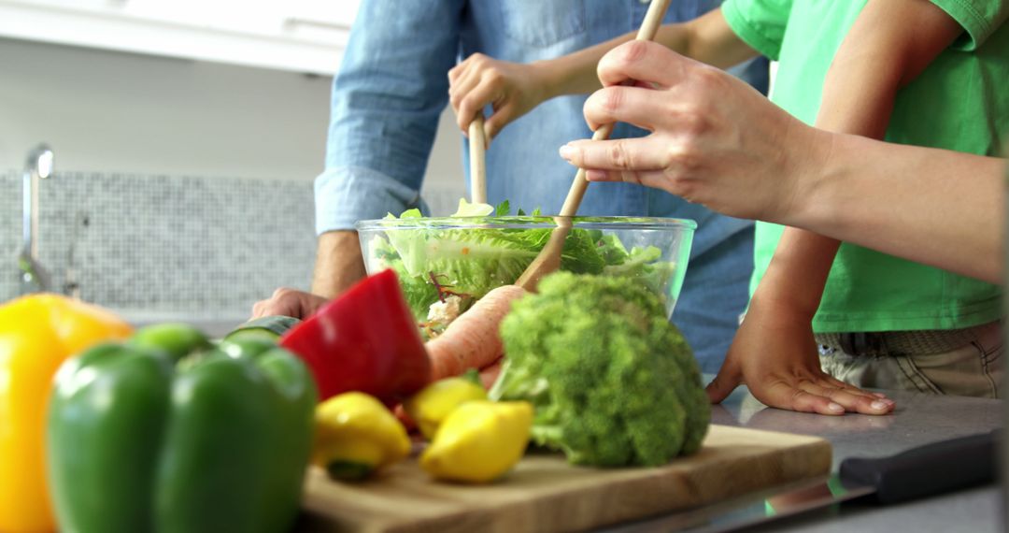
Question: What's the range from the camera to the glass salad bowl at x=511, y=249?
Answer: Depth: 116.3 centimeters.

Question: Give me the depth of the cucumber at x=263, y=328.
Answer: Approximately 99.6 centimeters.

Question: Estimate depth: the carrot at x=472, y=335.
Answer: The depth is 100.9 centimeters.

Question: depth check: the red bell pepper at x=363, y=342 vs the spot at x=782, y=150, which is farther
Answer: The spot at x=782, y=150 is the more distant one.

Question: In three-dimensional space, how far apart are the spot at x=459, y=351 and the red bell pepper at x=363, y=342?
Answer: They're about 13.8 centimeters apart.

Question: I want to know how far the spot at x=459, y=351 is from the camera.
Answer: Roughly 99.6 centimeters.

